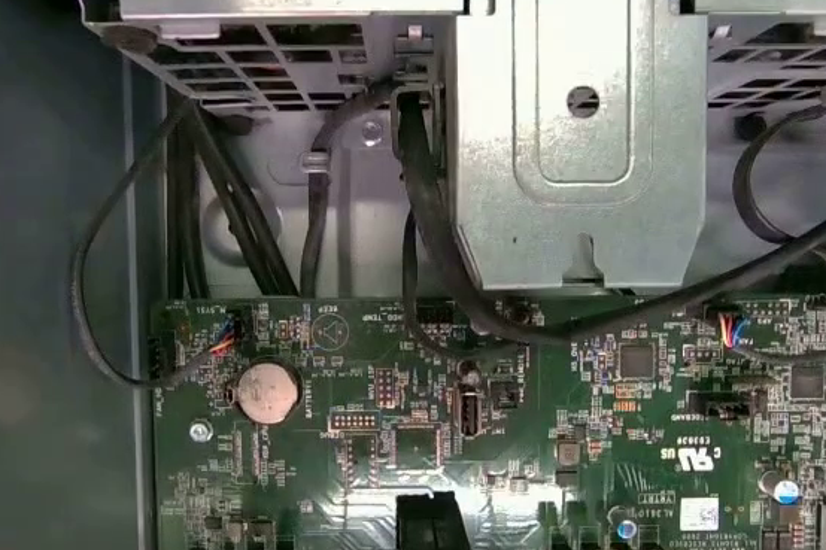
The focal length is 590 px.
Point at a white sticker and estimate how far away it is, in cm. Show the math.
Position in the image: (698, 511)
Opposite edges: (680, 514), (717, 514)
Apparent size = 717 - 680 = 37 px
Real size ≈ 1.3 cm
Distance from the camera = focal length * real size / apparent size = 590 * 1.3 / 37 = 20.7 cm
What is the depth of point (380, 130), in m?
0.20
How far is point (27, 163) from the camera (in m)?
0.14
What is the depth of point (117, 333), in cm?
17.8
